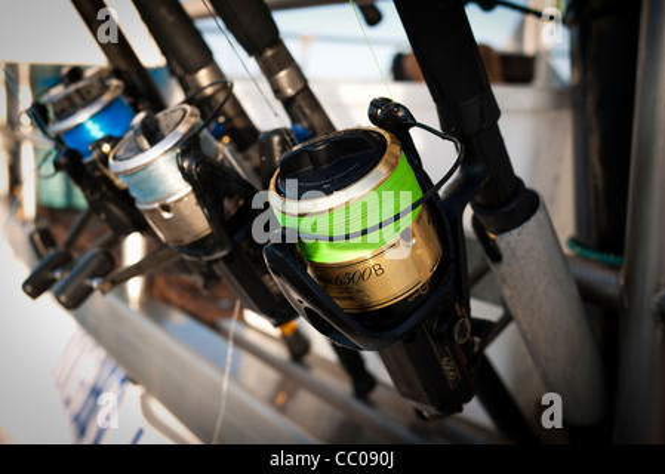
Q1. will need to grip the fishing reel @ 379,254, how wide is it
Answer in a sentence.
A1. Side to side, the width of the fishing reel @ 379,254 is about 0.092 meters.

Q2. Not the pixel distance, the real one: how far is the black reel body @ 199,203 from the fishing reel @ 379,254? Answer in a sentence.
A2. A string stretched from the black reel body @ 199,203 to the fishing reel @ 379,254 would measure 0.111 meters.

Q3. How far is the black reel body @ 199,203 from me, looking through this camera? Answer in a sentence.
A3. Looking through the camera, the black reel body @ 199,203 is about 0.373 meters away.

